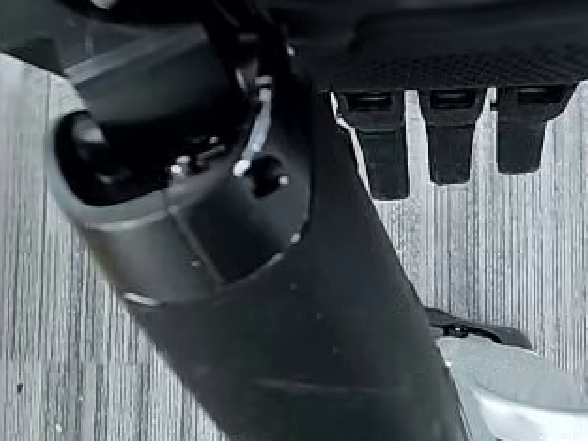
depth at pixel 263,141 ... 62 mm.
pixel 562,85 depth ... 83 mm.
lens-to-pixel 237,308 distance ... 69 mm.
